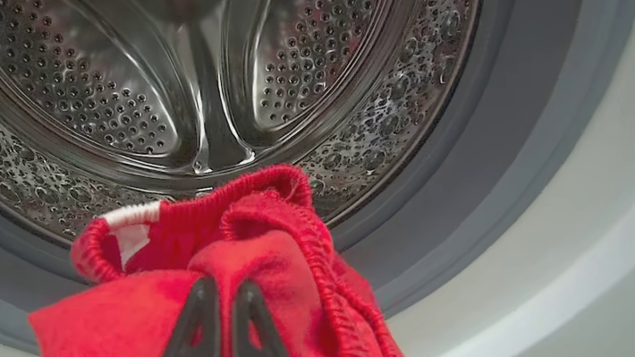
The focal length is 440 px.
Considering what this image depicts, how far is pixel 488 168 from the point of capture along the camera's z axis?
0.235 meters

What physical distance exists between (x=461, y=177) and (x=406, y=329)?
4.26 inches

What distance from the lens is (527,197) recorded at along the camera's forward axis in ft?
0.808

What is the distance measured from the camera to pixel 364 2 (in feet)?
1.704

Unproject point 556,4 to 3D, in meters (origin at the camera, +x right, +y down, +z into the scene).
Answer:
(0.090, -0.065, 0.196)

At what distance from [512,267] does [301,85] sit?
350 millimetres

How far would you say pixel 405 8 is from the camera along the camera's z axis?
50.5 cm

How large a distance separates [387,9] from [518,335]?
0.362m

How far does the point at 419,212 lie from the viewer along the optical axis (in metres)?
0.254

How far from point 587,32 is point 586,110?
1.45 inches

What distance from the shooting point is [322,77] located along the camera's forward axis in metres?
0.555

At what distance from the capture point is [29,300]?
20.9 cm

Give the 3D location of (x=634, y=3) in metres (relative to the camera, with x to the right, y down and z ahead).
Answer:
(0.121, -0.067, 0.201)

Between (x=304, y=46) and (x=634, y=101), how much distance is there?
36.2 cm

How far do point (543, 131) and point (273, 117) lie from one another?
0.379 metres

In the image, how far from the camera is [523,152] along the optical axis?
229 millimetres

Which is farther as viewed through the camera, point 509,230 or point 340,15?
point 340,15

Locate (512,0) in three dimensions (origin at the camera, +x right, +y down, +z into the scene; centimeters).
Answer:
(7.3, -6.7, 19.5)

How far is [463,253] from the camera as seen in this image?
0.857 ft
